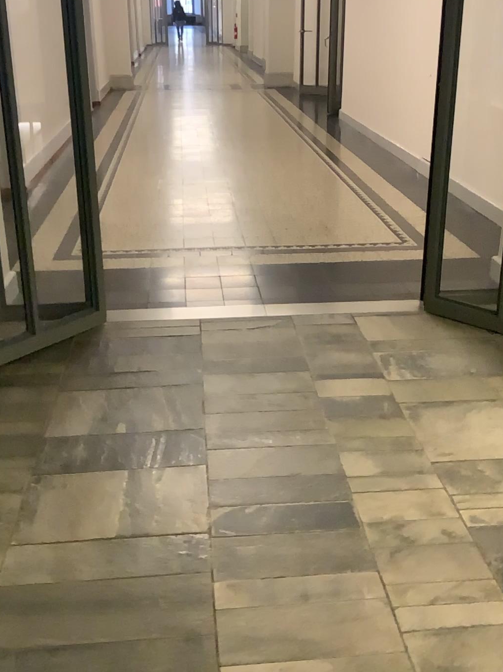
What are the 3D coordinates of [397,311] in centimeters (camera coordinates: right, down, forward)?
(73, -12, 395)

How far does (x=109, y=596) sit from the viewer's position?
2.13 metres

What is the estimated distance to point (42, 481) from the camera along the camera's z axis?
8.56ft

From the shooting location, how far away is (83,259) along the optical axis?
362cm

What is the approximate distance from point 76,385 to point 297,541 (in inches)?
50.4

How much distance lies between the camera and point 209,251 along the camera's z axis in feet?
15.8

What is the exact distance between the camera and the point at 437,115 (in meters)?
3.64

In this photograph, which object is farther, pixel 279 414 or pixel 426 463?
pixel 279 414

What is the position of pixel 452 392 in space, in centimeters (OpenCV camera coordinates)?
(80, 22, 317)

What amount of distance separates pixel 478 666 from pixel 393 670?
0.66ft

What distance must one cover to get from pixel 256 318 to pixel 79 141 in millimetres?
1187

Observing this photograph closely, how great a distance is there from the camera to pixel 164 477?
263 cm

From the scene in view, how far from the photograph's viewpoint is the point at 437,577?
2.18m

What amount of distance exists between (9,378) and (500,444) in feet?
6.39

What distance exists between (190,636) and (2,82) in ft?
8.73

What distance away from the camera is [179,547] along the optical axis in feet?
7.58

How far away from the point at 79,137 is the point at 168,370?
44.7 inches

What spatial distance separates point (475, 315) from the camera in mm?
3758

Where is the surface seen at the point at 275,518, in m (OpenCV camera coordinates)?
(0.07, 0.55, 2.44)
